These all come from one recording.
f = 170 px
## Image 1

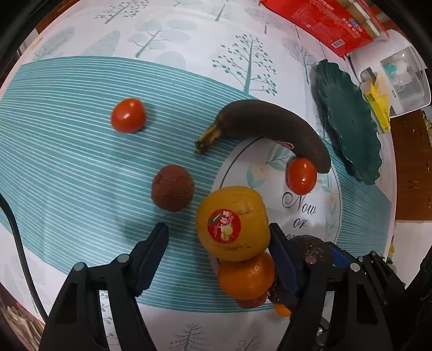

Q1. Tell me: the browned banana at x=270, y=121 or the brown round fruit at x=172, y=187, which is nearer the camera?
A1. the brown round fruit

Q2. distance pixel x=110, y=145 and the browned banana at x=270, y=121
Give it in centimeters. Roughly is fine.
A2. about 14 centimeters

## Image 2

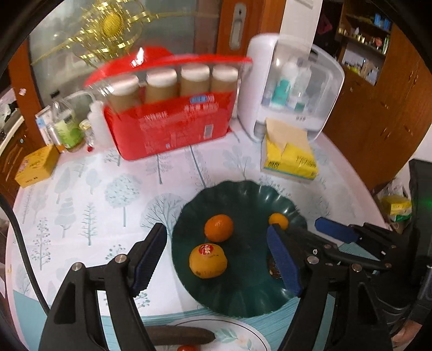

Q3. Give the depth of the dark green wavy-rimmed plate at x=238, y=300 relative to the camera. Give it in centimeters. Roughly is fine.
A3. about 20 centimeters

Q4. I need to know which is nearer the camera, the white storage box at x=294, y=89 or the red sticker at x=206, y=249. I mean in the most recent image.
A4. the red sticker

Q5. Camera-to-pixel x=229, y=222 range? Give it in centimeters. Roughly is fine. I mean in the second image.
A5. about 25 centimeters

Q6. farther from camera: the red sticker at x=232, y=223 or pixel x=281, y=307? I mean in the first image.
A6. pixel x=281, y=307

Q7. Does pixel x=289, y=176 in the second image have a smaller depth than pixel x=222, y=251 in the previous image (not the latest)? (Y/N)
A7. N

